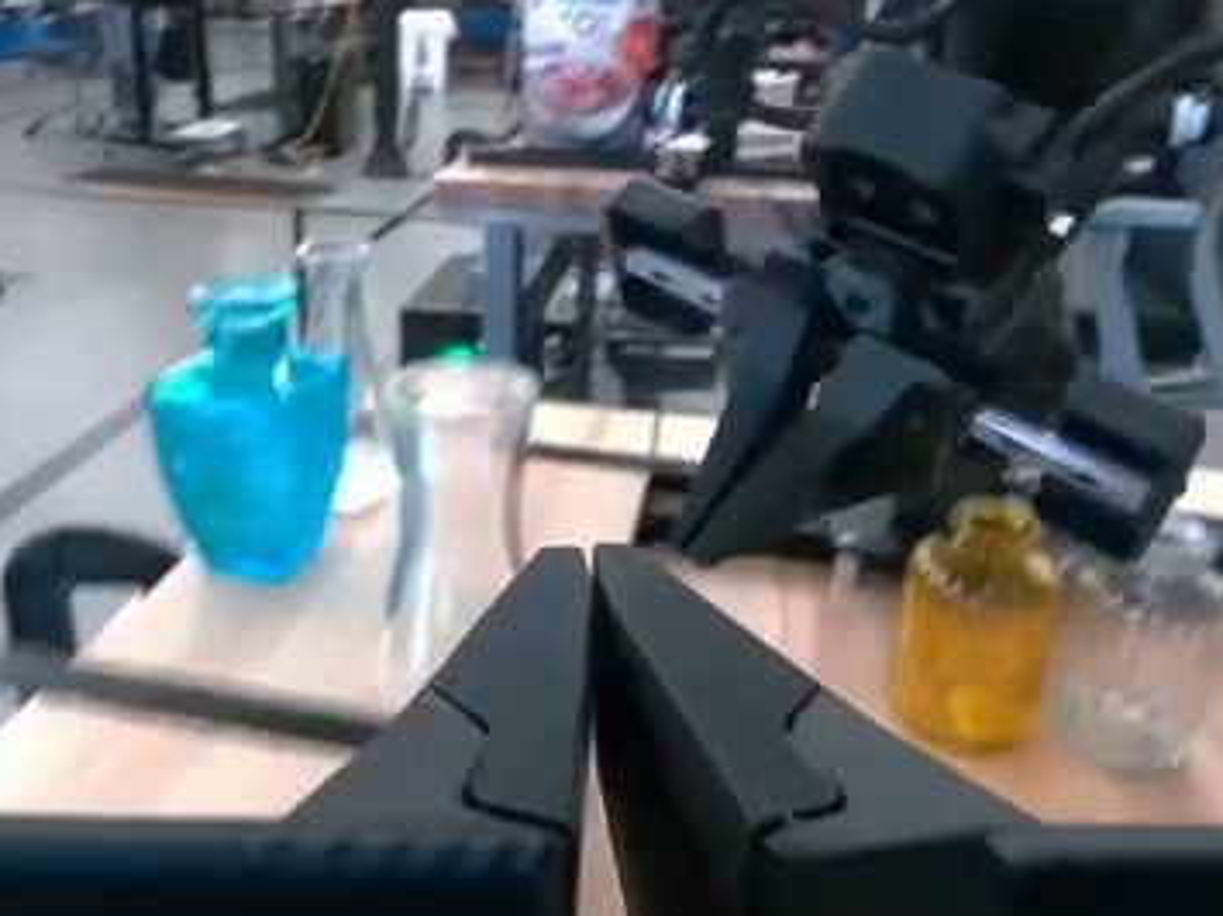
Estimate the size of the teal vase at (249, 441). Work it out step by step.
Physical size ≈ 13.2 cm
Opposite edges: (249, 280), (249, 580)
Apparent size = 580 - 280 = 300 px
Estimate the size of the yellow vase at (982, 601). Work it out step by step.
Physical size ≈ 10.7 cm
Opposite edges: (966, 749), (994, 496)
Apparent size = sqrt((994 - 966)^2 + (749 - 496)^2) = 255 px
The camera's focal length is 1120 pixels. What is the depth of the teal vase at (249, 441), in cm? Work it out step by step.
Depth = focal length * physical size / apparent size = 1120 * 13.2 / 300 = 49.3 cm
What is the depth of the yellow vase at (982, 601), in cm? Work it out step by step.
Depth = focal length * physical size / apparent size = 1120 * 10.7 / 255 = 47.0 cm
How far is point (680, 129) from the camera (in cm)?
163.1
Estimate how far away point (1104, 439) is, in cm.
28.6
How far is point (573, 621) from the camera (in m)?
0.085
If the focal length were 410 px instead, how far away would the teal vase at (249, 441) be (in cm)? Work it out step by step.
Depth = focal length * physical size / apparent size = 410 * 13.2 / 300 = 18.0 cm
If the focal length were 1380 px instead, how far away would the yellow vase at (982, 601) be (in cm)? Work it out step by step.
Depth = focal length * physical size / apparent size = 1380 * 10.7 / 255 = 57.9 cm
